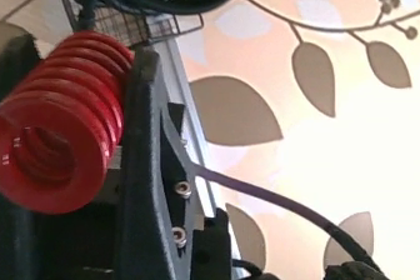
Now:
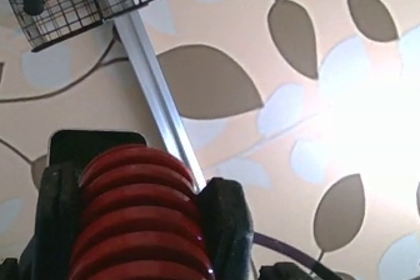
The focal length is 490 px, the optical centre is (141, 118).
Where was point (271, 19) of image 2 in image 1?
[295, 59]
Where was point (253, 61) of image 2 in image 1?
[275, 96]
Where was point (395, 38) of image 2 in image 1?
[409, 85]
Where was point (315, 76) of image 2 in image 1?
[332, 114]
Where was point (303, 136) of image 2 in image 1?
[318, 170]
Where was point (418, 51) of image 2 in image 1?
out of view
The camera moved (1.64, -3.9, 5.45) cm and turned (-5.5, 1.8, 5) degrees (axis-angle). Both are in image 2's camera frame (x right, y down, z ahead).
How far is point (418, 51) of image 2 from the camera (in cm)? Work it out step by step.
Same point in image 1: out of view, so can't triangulate
Estimated depth: about 63.3 cm
